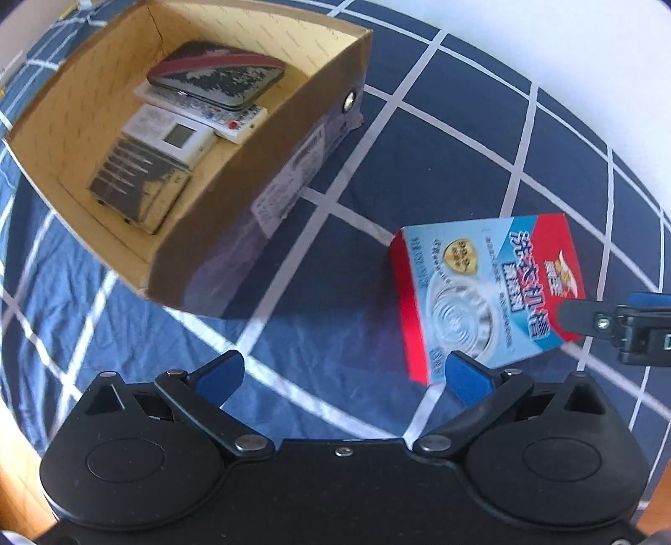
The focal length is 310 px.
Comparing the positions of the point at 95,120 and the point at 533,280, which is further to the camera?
the point at 95,120

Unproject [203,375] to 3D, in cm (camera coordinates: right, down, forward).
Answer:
(-4.9, 3.5, 9.8)

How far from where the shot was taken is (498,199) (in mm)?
280

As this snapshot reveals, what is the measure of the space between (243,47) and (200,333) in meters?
0.293

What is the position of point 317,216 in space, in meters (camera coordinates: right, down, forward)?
(-0.022, -0.053, 0.264)

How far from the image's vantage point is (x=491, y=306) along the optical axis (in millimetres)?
203

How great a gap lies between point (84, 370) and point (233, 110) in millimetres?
291

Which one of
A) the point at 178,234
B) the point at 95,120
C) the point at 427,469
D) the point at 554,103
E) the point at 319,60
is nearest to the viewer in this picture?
the point at 427,469

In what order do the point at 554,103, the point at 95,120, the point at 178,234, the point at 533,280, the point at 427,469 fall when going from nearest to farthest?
1. the point at 427,469
2. the point at 178,234
3. the point at 533,280
4. the point at 95,120
5. the point at 554,103

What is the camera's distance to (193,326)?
23.9 cm

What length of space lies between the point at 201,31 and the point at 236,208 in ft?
0.869

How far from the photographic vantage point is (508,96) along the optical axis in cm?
31.5

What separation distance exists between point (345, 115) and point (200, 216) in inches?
6.18

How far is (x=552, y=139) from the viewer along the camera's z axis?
1.002 ft

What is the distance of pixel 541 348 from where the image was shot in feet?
0.654

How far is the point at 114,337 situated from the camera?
23.0 centimetres

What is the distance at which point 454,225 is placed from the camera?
21.4cm

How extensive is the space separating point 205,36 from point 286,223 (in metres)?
0.253

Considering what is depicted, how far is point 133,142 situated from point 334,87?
0.718ft

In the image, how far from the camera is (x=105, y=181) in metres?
0.244

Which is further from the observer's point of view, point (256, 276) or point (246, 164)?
point (256, 276)

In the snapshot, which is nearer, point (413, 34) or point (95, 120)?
point (95, 120)

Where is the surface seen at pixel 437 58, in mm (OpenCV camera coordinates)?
(122, -285, 320)
